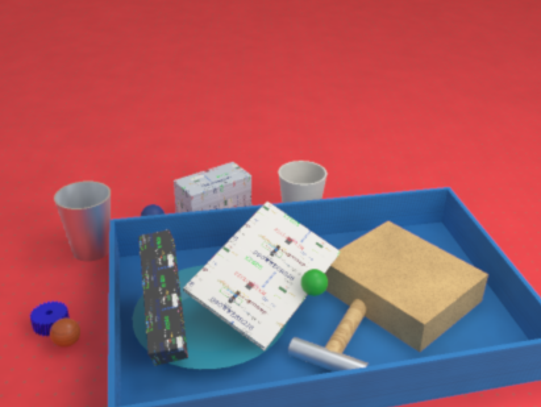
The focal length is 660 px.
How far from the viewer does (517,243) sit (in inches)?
46.03

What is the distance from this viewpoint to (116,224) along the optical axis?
1.086 m

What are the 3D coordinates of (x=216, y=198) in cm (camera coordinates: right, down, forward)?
(-9.6, -0.9, 119.7)

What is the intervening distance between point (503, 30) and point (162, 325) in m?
1.834

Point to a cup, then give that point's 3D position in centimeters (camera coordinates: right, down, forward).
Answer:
[86,221], at (-29.0, 2.9, 106.3)

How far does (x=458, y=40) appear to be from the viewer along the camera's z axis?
7.041 ft

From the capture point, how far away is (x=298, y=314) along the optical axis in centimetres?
100.2

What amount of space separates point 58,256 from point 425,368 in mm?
638

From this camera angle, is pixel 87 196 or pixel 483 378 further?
pixel 87 196

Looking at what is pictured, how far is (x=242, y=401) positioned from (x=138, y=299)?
1.004ft

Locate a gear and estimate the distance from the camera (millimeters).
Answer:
(48, 316), 967 millimeters

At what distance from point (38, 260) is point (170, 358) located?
14.17 inches

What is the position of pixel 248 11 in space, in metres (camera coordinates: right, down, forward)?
(-0.078, -0.687, 2.359)

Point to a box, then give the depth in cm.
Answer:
[406, 283], 97.8 cm

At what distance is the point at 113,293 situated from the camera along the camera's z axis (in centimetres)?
93.2

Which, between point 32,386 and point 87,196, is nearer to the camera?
point 32,386

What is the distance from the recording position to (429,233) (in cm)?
118.6

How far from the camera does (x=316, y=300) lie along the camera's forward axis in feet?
3.373

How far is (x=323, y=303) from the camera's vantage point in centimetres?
102.3
